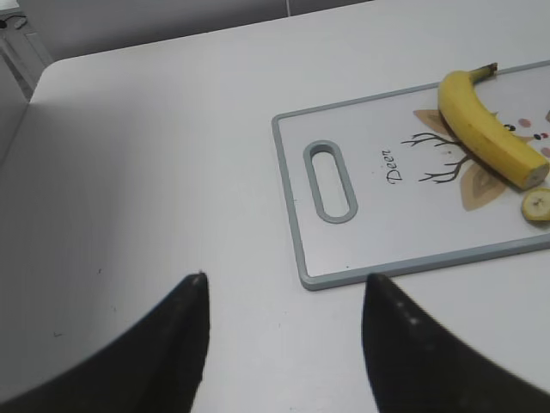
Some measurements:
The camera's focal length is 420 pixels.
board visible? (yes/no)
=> yes
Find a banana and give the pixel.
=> column 485, row 129
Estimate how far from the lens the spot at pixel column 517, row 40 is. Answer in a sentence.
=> The estimated depth of the spot at pixel column 517, row 40 from the camera is 20.5 in.
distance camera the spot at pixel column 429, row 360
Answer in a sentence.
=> Along the camera's viewing axis, the spot at pixel column 429, row 360 is 3.0 in out.
